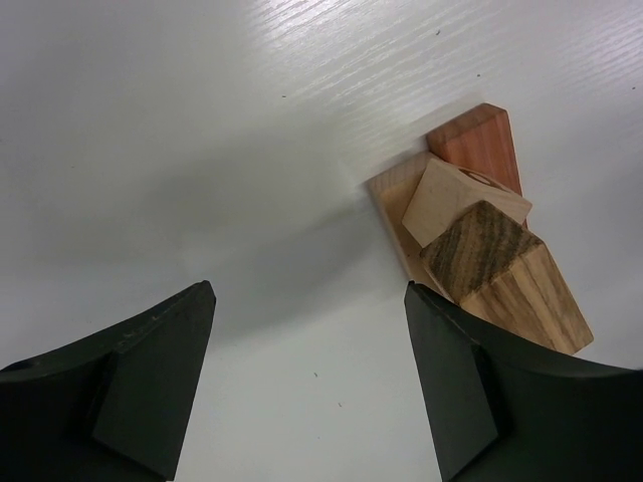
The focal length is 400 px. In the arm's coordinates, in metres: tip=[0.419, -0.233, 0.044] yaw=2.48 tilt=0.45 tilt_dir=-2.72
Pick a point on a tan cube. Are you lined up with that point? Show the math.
Tan cube: pixel (449, 188)
Going straight down, the gripper lands at: (294, 250)
Offset right in the picture ≈ 0.052 m
Offset up in the picture ≈ 0.038 m
Picture right, in the arm's axes = (cos(yaw), sin(yaw)) = (cos(2.48), sin(2.48)) = (-0.789, 0.614)
Picture up, in the arm's axes = (-sin(yaw), cos(yaw)) = (-0.614, -0.789)
Move = offset right × picture right + offset up × picture up = 0.052 × (-0.789, 0.614) + 0.038 × (-0.614, -0.789) = (-0.064, 0.002) m
New position = tip + move = (0.419, -0.233) + (-0.064, 0.002) = (0.355, -0.231) m
Length of the move = √((-0.064)² + 0.002²) = 0.064 m
Lined up (within 0.02 m)? 0.064 ≥ 0.02, so no
